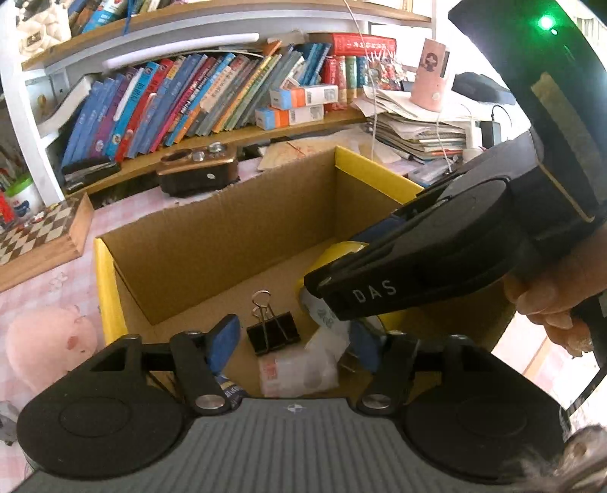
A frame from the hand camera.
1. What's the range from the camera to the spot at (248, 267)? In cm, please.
28.5
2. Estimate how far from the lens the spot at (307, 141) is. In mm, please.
554
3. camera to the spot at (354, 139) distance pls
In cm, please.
56.0
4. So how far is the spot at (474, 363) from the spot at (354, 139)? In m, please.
0.563
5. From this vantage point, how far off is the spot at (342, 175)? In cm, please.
27.2
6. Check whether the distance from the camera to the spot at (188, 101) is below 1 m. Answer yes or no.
Yes
